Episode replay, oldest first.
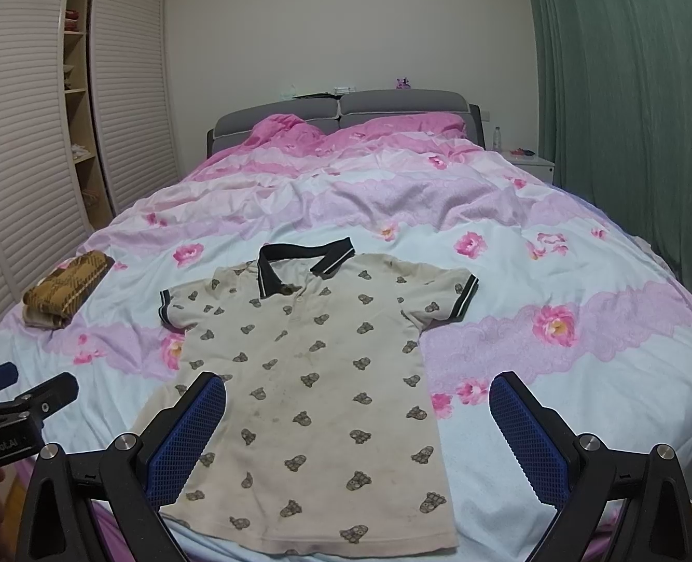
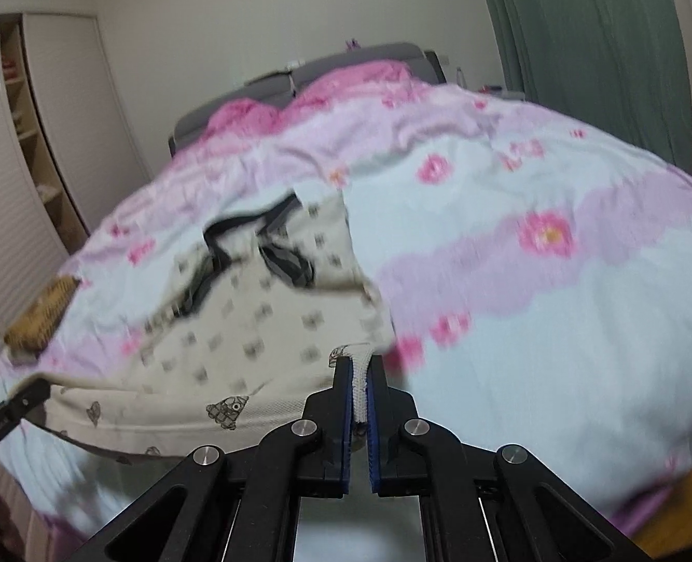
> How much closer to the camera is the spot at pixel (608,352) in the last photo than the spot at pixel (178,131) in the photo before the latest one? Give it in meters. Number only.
1.997
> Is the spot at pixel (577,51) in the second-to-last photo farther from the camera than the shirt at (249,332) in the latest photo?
yes
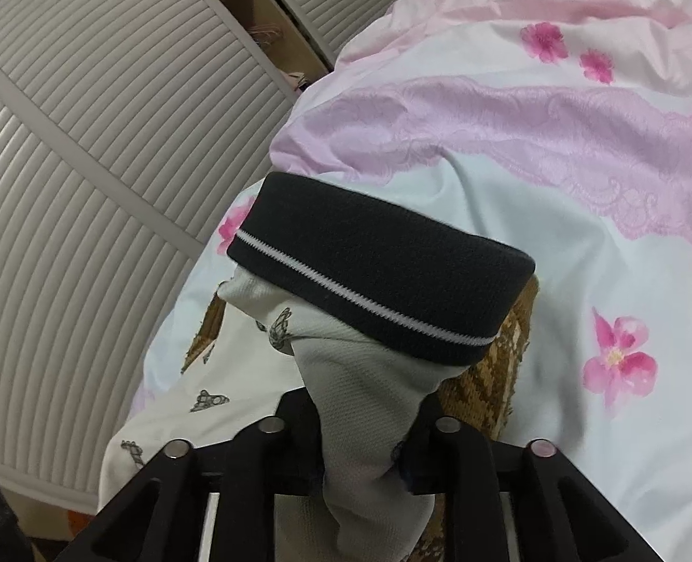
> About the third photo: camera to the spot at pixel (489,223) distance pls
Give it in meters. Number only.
0.154
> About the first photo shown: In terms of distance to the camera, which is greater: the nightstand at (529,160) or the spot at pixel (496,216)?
nightstand at (529,160)
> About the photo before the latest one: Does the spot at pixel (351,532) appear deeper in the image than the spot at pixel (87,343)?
no
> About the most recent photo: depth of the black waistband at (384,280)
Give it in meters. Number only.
0.074
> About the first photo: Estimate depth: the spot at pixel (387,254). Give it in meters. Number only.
0.583
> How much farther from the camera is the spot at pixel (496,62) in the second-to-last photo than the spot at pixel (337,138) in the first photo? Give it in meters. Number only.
0.461
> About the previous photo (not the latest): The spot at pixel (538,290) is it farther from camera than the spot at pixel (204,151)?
no
